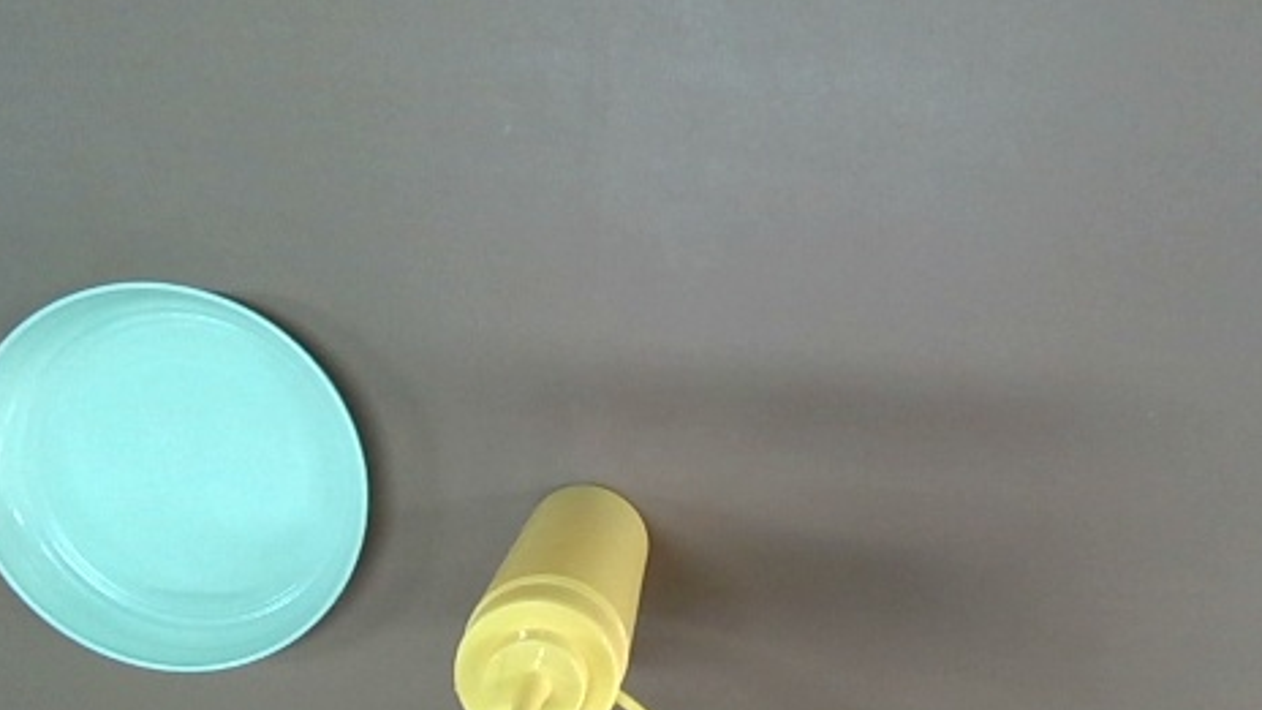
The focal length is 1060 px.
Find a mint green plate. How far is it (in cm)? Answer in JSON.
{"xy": [161, 458], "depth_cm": 53.6}
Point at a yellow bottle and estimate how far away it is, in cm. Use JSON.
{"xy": [542, 654], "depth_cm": 37.9}
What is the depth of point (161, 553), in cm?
54.6
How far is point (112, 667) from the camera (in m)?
0.57
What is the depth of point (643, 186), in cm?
51.6
